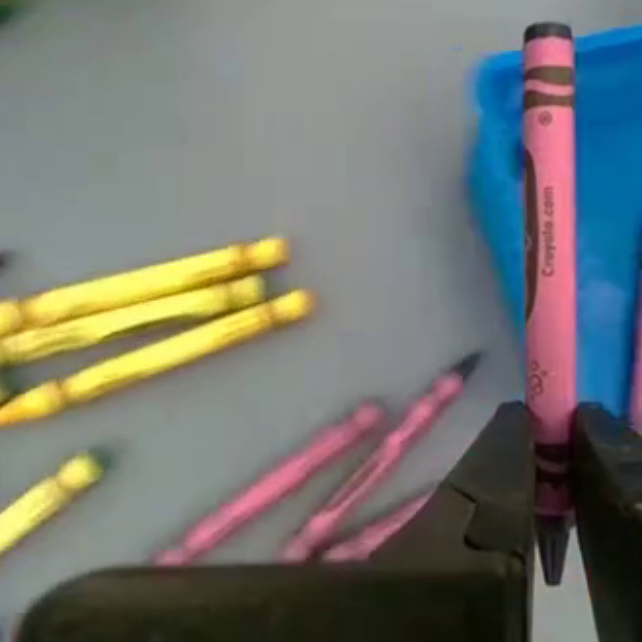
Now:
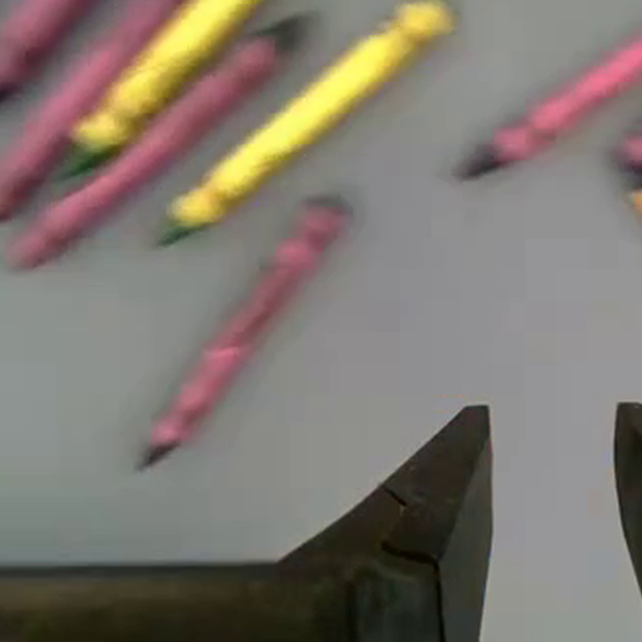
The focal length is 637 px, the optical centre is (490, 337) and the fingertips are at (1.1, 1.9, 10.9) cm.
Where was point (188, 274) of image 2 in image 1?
out of view
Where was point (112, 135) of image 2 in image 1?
out of view
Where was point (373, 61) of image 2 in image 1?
[25, 512]
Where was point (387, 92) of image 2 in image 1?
[30, 540]
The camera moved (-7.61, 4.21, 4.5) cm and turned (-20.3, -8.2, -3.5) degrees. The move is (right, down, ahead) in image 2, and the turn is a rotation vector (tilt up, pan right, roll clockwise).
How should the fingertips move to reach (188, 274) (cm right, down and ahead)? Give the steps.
Same point in image 1: out of view, so can't triangulate
Depth ≈ 16.6 cm
Right of the camera = (x - centre x) * depth / focal length = (188 - 490) * 16.6 / 637 = -7.9 cm
Down from the camera = (y - centre y) * depth / focal length = (274 - 337) * 16.6 / 637 = -1.6 cm
From the fingertips = (right, down, depth) - fingertips = (-7.9, -1.6, 16.6) - (1.1, 1.9, 10.9) = (-9.0, -3.5, 5.7) cm
Would closing now pinch that exact spot? no
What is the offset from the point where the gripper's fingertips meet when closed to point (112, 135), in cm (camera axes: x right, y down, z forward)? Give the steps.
Same point in image 1: out of view, so can't triangulate
Depth ≈ 14.7 cm
Right of the camera = (x - centre x) * depth / focal length = (112 - 490) * 14.7 / 637 = -8.7 cm
Down from the camera = (y - centre y) * depth / focal length = (135 - 337) * 14.7 / 637 = -4.7 cm
From the fingertips = (right, down, depth) - fingertips = (-8.7, -4.7, 14.7) - (1.1, 1.9, 10.9) = (-9.8, -6.6, 3.8) cm
Would closing now pinch that exact spot? no
